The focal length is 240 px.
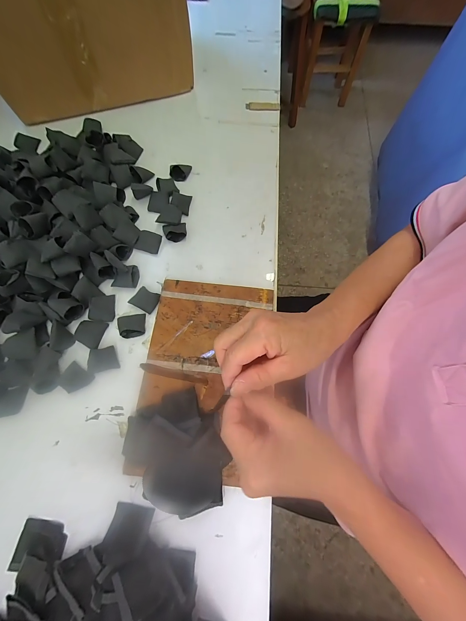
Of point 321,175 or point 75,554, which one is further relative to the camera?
point 321,175

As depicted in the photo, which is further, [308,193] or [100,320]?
[308,193]

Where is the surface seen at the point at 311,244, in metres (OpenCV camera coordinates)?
(0.423, -0.352, 1.311)

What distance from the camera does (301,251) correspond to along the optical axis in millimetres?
1297

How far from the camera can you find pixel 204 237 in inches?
17.23

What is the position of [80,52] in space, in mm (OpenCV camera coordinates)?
(-274, -466, 440)

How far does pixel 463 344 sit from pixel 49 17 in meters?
0.720

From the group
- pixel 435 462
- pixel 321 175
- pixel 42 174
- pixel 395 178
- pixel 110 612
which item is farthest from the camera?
pixel 321 175

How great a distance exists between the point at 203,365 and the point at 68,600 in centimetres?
27.5

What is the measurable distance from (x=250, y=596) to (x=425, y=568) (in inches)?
8.07

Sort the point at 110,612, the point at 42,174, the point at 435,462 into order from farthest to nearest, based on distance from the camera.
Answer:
the point at 42,174, the point at 110,612, the point at 435,462

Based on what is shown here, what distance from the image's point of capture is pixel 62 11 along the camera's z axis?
1.305ft

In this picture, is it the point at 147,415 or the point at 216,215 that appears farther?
the point at 216,215

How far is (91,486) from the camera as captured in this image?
12.30 inches

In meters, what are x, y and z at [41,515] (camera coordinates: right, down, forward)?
(-0.236, 0.253, 0.302)

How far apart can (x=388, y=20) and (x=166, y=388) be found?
256.2cm

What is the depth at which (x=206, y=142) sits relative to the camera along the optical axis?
506 millimetres

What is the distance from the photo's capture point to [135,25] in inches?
17.76

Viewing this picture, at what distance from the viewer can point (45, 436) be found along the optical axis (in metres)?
0.330

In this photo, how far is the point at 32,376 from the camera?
0.341m

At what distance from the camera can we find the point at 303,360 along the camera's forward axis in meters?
0.201

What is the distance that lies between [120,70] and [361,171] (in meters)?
1.441

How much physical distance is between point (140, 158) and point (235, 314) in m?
0.403
